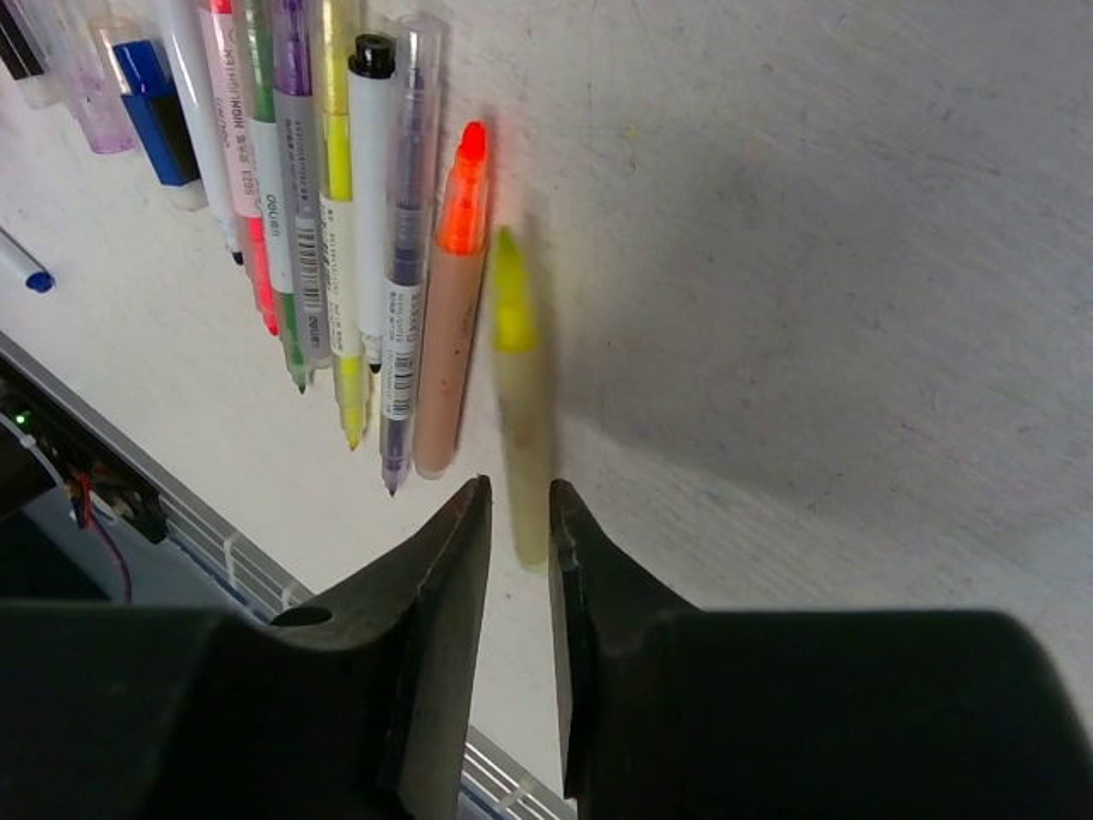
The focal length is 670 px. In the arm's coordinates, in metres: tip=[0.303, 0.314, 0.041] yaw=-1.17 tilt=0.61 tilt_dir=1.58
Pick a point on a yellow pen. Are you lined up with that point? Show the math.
Yellow pen: at (521, 374)
Spot straight below the gripper: (575, 435)
Offset right in the picture ≈ -0.013 m
Offset up in the picture ≈ 0.014 m
Picture right, in the arm's axes = (cos(yaw), sin(yaw)) = (cos(-1.17), sin(-1.17)) = (0.390, -0.921)
Picture up, in the arm's axes = (-sin(yaw), cos(yaw)) = (0.921, 0.390)
Move = offset right * picture right + offset up * picture up = -0.013 * (0.390, -0.921) + 0.014 * (0.921, 0.390) = (0.008, 0.017) m
Goal = tip + move = (0.303, 0.314) + (0.008, 0.017) = (0.311, 0.331) m
Distance to move = sqrt(0.008^2 + 0.017^2) = 0.019 m
Lined up (within 0.02 m)? 0.019 < 0.02, so yes
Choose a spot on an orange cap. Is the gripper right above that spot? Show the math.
Orange cap: at (461, 234)
Spot straight below the gripper: (575, 435)
Offset right in the picture ≈ -0.022 m
Offset up in the picture ≈ 0.050 m
Picture right, in the arm's axes = (cos(yaw), sin(yaw)) = (cos(-1.17), sin(-1.17)) = (0.390, -0.921)
Picture up, in the arm's axes = (-sin(yaw), cos(yaw)) = (0.921, 0.390)
Move = offset right * picture right + offset up * picture up = -0.022 * (0.390, -0.921) + 0.050 * (0.921, 0.390) = (0.037, 0.040) m
Goal = tip + move = (0.303, 0.314) + (0.037, 0.040) = (0.340, 0.354) m
Distance to move = sqrt(0.037^2 + 0.040^2) = 0.054 m
Lined up (within 0.02 m)? 0.054 >= 0.02, so no
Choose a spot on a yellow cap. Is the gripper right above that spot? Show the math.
Yellow cap: at (514, 316)
Spot straight below the gripper: (575, 435)
Offset right in the picture ≈ -0.014 m
Offset up in the picture ≈ 0.030 m
Picture right, in the arm's axes = (cos(yaw), sin(yaw)) = (cos(-1.17), sin(-1.17)) = (0.390, -0.921)
Picture up, in the arm's axes = (-sin(yaw), cos(yaw)) = (0.921, 0.390)
Move = offset right * picture right + offset up * picture up = -0.014 * (0.390, -0.921) + 0.030 * (0.921, 0.390) = (0.022, 0.025) m
Goal = tip + move = (0.303, 0.314) + (0.022, 0.025) = (0.325, 0.339) m
Distance to move = sqrt(0.022^2 + 0.025^2) = 0.033 m
Lined up (within 0.02 m)? 0.033 >= 0.02, so no
